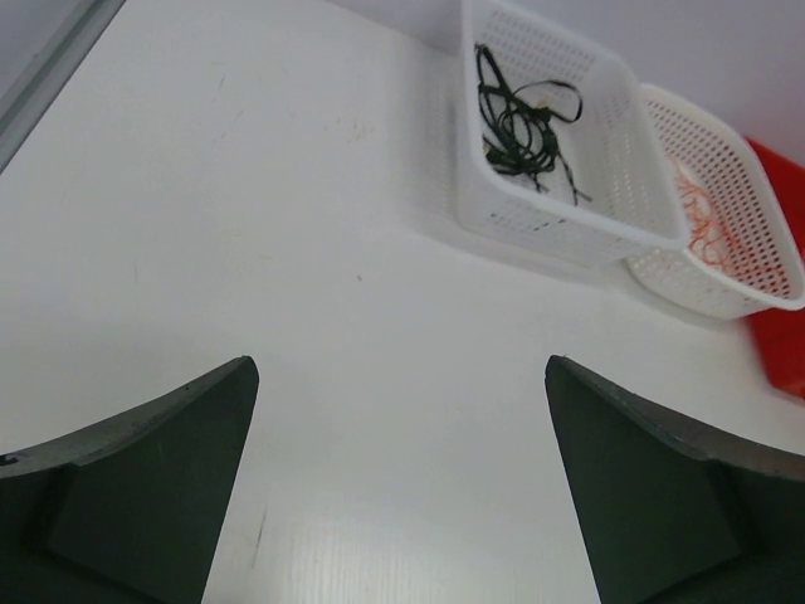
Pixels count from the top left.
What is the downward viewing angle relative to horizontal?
53°
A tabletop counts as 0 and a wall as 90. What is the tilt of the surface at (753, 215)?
80°
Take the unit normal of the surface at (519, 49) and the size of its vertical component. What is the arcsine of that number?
15°
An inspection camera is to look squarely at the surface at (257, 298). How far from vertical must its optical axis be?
0°
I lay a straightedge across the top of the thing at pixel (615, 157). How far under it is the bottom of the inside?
0.097 meters
